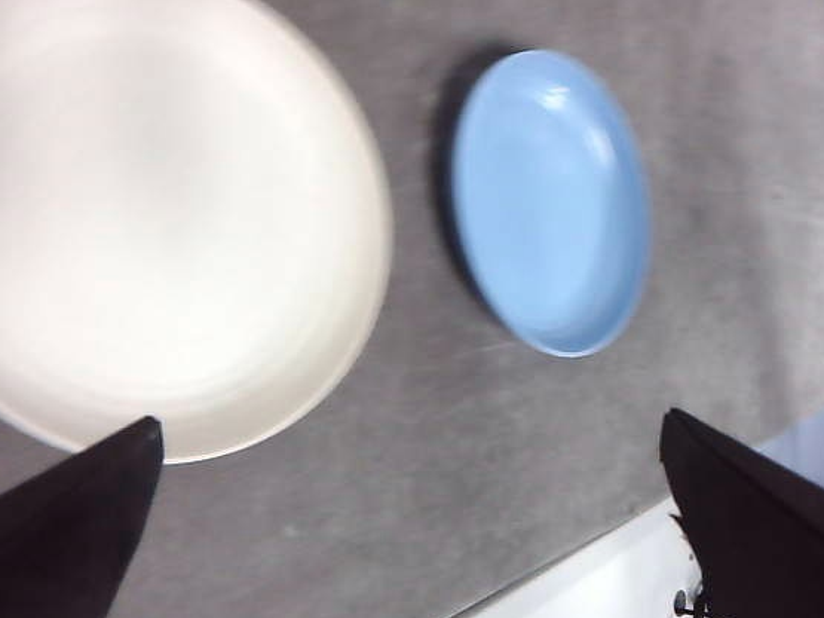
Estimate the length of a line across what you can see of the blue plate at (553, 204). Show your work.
Physical span ≈ 19.5 cm
Opposite edges: (547, 51), (547, 354)
Span in pixels = 354 - 51 = 303 px
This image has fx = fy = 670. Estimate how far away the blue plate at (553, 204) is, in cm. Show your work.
Distance = focal length × physical span / span in pixels = 670 × 19.5 / 303 = 43.1 cm
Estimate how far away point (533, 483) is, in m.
0.438
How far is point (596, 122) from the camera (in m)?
0.485
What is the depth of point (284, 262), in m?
0.328
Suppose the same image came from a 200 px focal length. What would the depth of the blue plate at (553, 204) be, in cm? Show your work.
Distance = focal length × physical span / span in pixels = 200 × 19.5 / 303 = 12.9 cm
